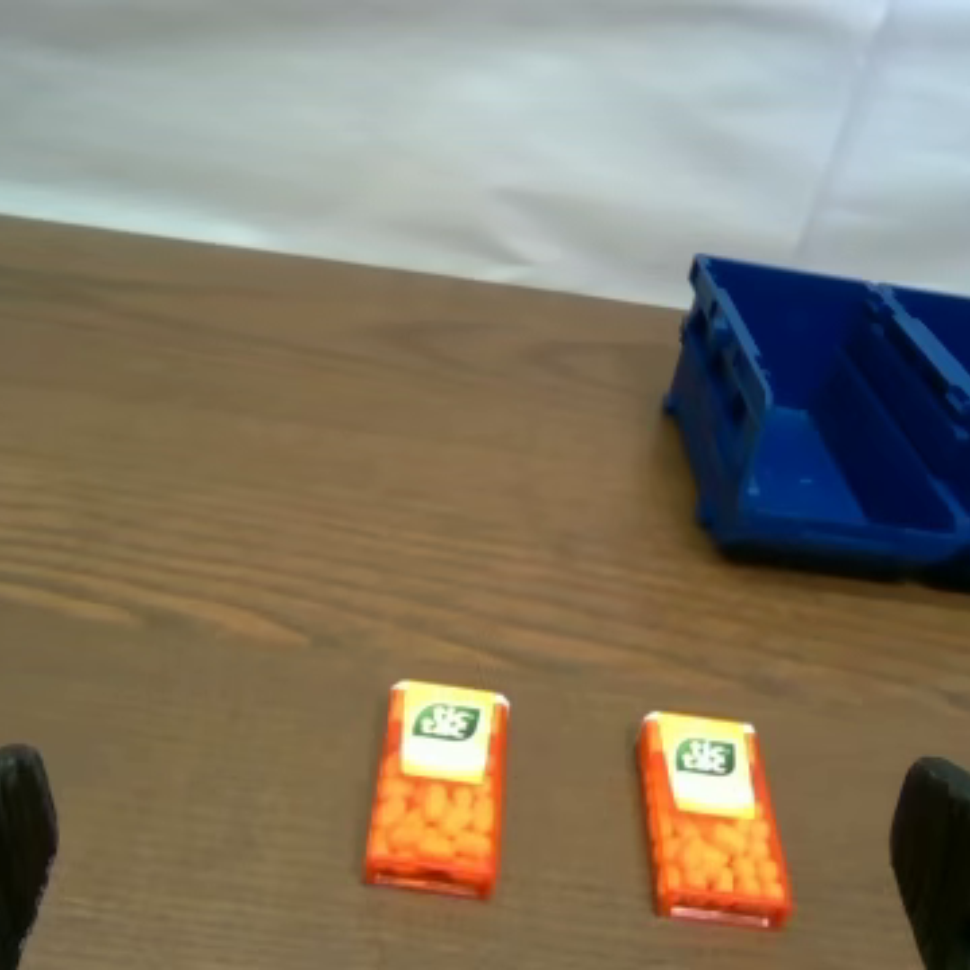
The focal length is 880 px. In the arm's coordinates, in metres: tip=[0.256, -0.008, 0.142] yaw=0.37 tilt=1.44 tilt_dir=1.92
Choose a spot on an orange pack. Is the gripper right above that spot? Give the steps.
Orange pack: at (440, 766)
Going straight down, the gripper lands: below the picture
Error right in the picture ≈ 0.007 m
Error up in the picture ≈ 0.110 m
Picture right, in the arm's axes = (cos(yaw), sin(yaw)) = (cos(0.37), sin(0.37)) = (0.932, 0.362)
Picture up, in the arm's axes = (-sin(yaw), cos(yaw)) = (-0.362, 0.932)
Move = error right · picture right + error up · picture up = 0.007 · (0.932, 0.362) + 0.110 · (-0.362, 0.932) = (-0.033, 0.105) m
Goal = tip + move = (0.256, -0.008) + (-0.033, 0.105) = (0.223, 0.097) m
Distance to move = √((-0.033)² + 0.105²) = 0.110 m
Lined up (within 0.02 m)? 0.110 ≥ 0.02, so no
